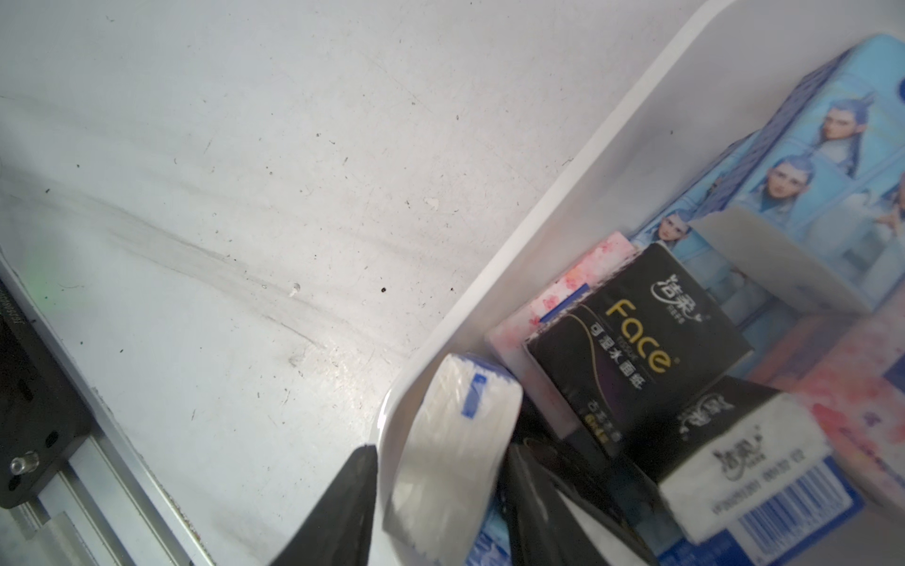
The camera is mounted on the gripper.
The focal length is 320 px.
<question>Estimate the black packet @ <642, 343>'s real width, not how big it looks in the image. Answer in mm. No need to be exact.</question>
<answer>61</answer>
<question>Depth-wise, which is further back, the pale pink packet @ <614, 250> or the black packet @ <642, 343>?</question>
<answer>pale pink packet</answer>
